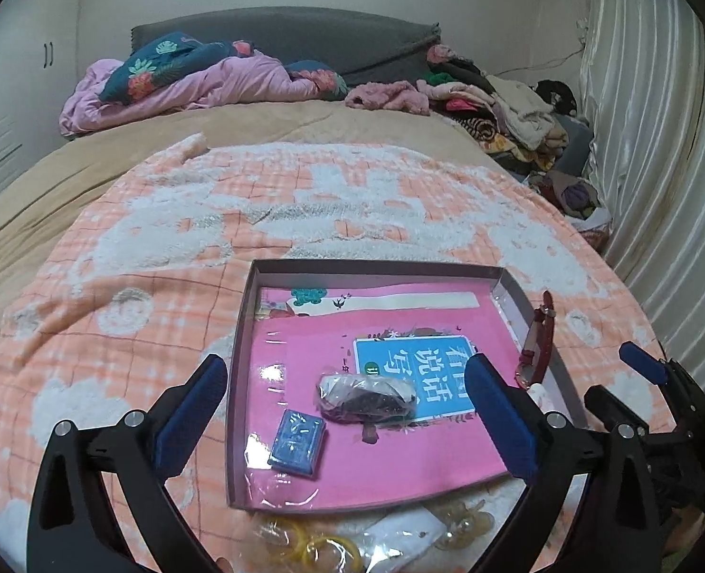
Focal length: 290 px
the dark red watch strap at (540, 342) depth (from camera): 25 centimetres
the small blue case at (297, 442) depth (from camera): 17 centimetres
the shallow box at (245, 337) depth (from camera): 23 centimetres
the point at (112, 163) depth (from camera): 55 centimetres
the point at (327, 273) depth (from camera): 31 centimetres
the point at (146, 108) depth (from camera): 88 centimetres
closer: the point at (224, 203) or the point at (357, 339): the point at (357, 339)
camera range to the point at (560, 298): 37 centimetres
